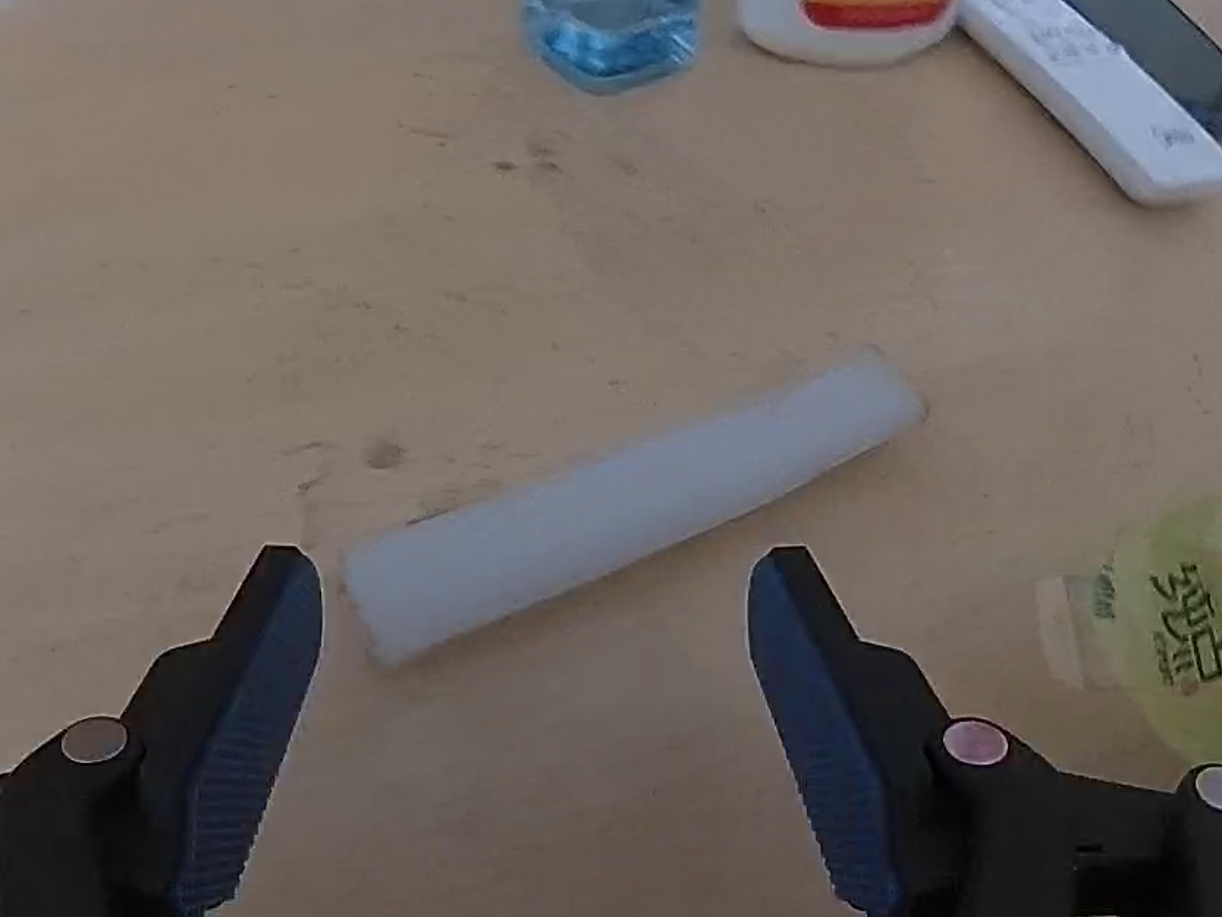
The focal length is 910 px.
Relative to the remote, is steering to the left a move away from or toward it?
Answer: away from
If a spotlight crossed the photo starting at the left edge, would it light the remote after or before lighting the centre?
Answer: after
